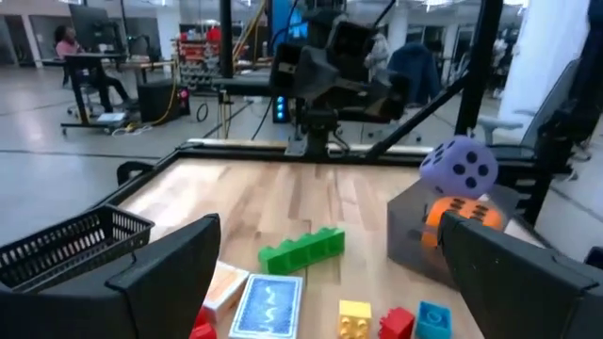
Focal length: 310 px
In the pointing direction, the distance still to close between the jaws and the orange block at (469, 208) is 25.9 centimetres.
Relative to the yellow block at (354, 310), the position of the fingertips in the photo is higher.
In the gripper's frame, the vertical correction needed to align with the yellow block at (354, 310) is 18.0 centimetres down.
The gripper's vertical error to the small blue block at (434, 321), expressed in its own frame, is 19.1 centimetres down.
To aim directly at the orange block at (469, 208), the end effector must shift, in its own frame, down.
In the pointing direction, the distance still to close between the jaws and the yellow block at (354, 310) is 14.5 centimetres.
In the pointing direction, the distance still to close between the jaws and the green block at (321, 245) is 26.5 centimetres.
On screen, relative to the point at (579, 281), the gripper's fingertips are higher.
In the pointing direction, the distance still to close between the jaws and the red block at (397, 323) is 13.0 centimetres.
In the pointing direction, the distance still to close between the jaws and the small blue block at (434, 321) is 14.1 centimetres.
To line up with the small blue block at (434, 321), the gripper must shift right.
